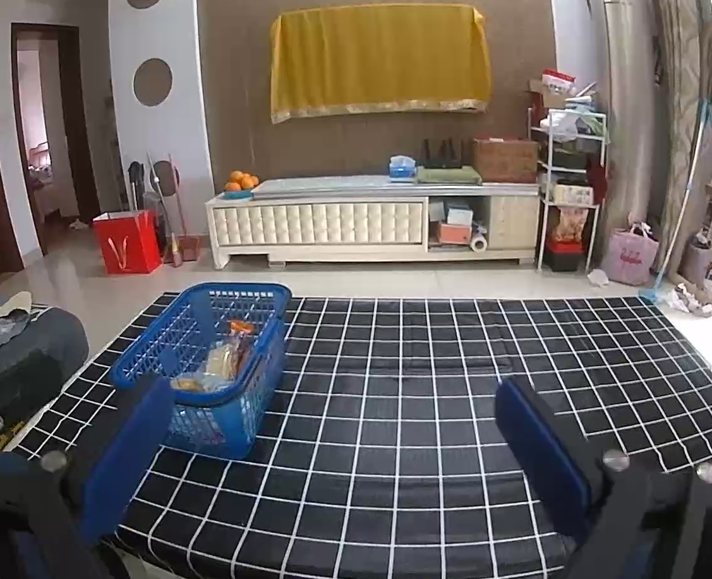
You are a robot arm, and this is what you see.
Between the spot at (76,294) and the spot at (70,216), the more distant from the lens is the spot at (70,216).
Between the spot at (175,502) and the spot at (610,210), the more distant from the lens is the spot at (610,210).
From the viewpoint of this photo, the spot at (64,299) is 169 cm away.
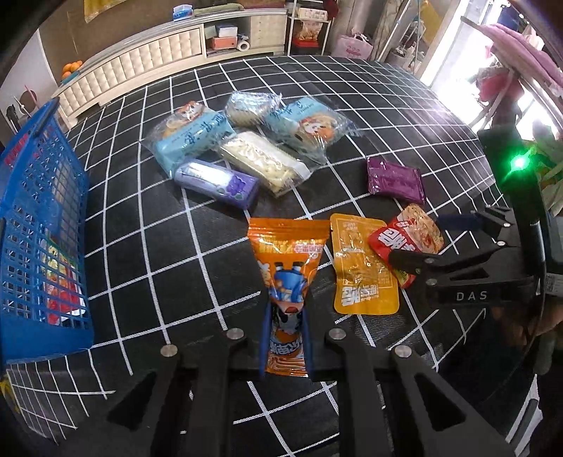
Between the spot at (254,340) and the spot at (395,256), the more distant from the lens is the spot at (395,256).
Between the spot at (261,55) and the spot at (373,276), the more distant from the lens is the spot at (261,55).
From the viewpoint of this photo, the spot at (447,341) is 15 cm away.
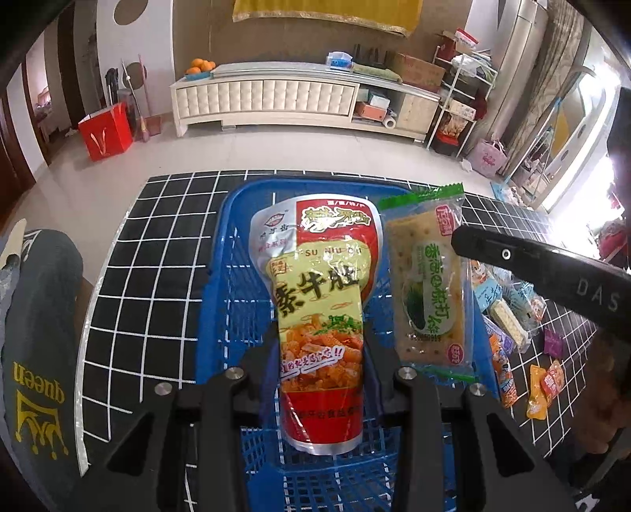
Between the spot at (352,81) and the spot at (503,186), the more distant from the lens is the spot at (503,186).
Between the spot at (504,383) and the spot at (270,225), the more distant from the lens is the spot at (504,383).
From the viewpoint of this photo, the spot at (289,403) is 9 cm away.
